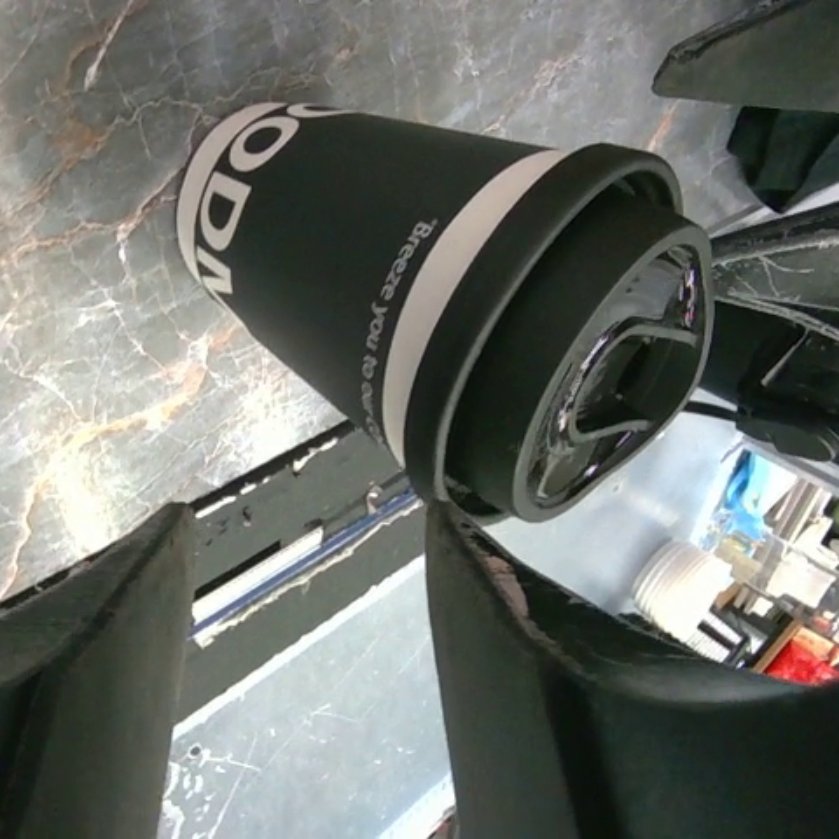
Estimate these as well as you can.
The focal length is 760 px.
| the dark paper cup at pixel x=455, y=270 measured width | 7.5 centimetres |
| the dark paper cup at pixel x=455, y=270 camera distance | 14.0 centimetres |
